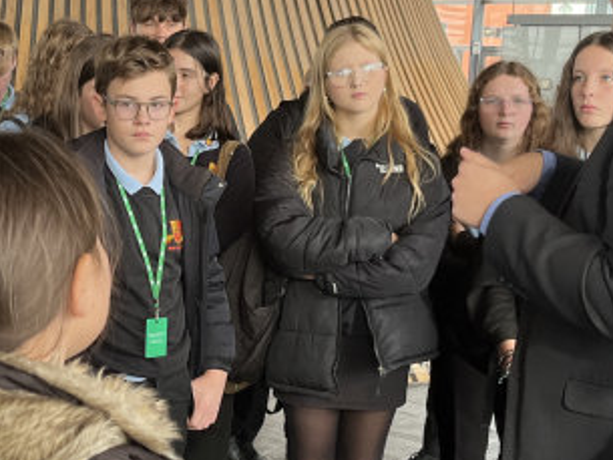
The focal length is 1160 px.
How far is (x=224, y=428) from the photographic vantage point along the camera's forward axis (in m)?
3.69

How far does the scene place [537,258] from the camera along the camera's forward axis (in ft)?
6.80

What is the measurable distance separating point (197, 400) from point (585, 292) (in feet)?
4.61

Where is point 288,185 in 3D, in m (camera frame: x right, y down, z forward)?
(-0.05, -0.12, 3.12)

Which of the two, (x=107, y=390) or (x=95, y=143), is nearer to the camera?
(x=107, y=390)

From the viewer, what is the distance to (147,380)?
2976 millimetres

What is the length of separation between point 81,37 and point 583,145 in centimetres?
174

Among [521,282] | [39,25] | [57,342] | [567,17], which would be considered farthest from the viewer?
[567,17]

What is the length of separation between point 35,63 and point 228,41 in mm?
2148

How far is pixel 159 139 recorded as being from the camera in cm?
299

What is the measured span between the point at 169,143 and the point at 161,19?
1.21 metres

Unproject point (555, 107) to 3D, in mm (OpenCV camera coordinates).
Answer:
(785, -391, 3873)

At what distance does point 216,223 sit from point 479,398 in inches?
39.5

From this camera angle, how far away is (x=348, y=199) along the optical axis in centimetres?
315

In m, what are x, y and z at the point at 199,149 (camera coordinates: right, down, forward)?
(-0.37, -0.28, 3.97)

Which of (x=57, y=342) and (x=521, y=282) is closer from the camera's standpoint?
(x=57, y=342)

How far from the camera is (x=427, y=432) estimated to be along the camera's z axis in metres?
4.82

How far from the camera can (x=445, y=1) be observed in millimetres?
15189

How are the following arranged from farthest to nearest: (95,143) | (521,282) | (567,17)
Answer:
(567,17) > (95,143) > (521,282)

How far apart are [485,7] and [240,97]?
9183mm

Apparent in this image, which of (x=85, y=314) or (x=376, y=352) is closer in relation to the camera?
(x=85, y=314)

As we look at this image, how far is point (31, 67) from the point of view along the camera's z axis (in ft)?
14.0

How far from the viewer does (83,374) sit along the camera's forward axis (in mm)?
1138
